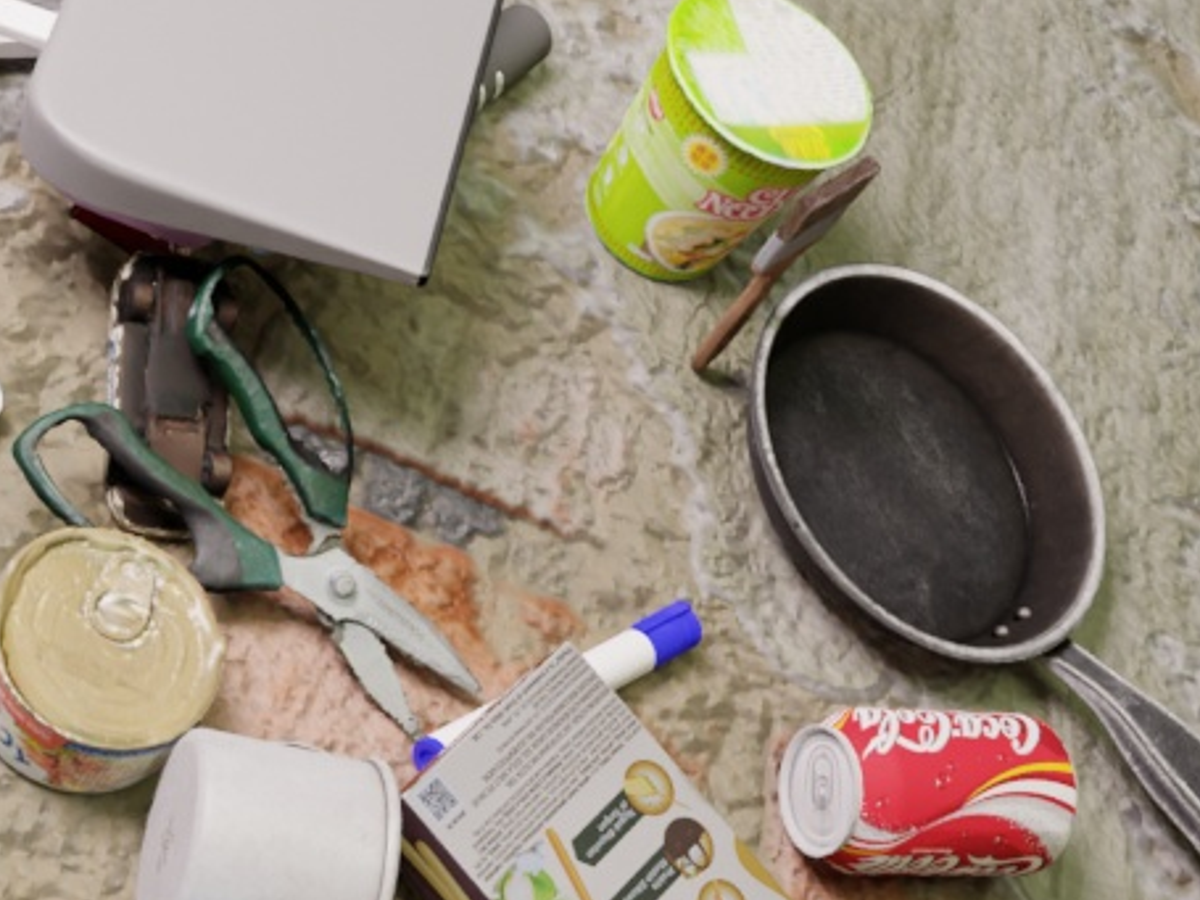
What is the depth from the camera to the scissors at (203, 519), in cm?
91.3
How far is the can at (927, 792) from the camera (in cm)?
94.7
